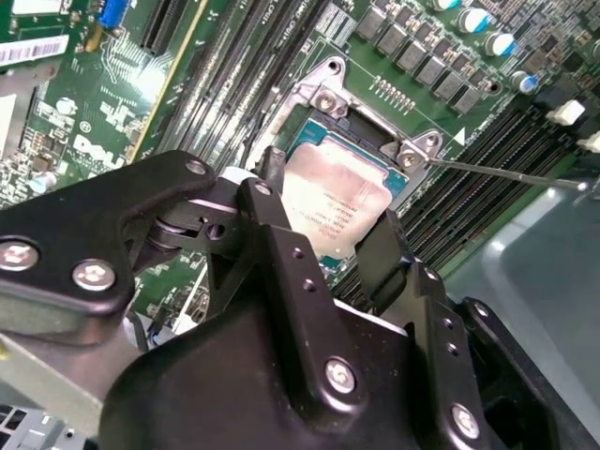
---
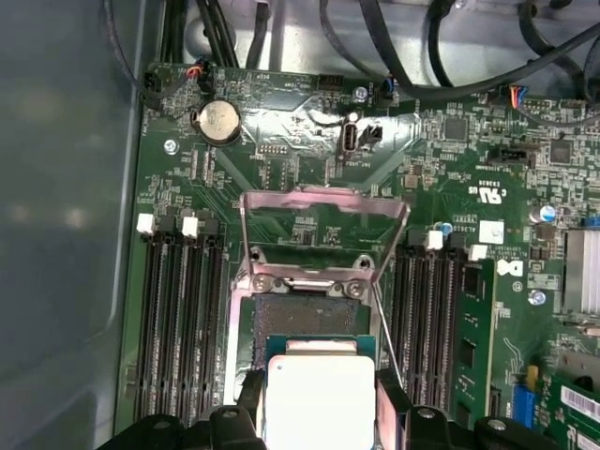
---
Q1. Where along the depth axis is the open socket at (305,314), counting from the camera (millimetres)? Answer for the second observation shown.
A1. 185 millimeters

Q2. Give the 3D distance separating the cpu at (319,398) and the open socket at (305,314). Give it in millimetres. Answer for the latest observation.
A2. 47 millimeters

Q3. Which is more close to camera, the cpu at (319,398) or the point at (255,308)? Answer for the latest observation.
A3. the cpu at (319,398)

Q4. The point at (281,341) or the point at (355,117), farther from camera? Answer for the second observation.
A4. the point at (355,117)

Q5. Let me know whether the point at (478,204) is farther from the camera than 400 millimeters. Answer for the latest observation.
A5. no

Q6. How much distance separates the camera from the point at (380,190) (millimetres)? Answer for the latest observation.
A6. 192 millimeters

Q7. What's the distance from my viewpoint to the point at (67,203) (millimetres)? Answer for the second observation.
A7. 136 millimeters

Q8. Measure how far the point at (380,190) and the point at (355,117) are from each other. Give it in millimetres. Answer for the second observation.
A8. 39 millimeters

